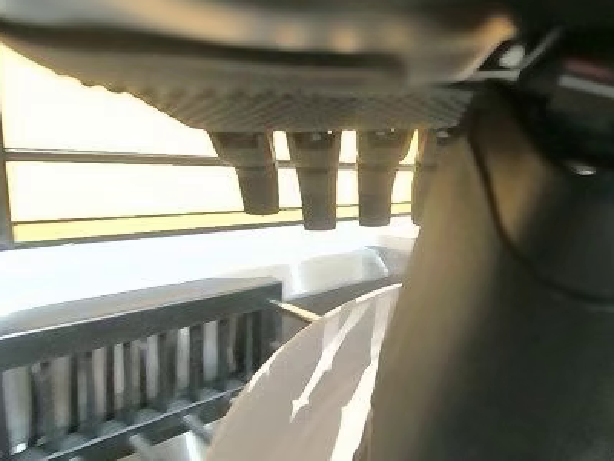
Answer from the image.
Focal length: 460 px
(1) Depth reading at pixel (269, 122)?
Solution: Its depth is about 3.3 inches.
(2) Which one is more distant from the lens: pixel (33, 72) or pixel (467, 407)?
Solution: Pixel (33, 72) is further.
(3) does pixel (301, 446) exceed 15 inches in distance from the camera
Return a boolean.
Solution: false
(4) Determine whether pixel (137, 46) is positioned farther from the camera than pixel (421, 209). Return a boolean.
Solution: false
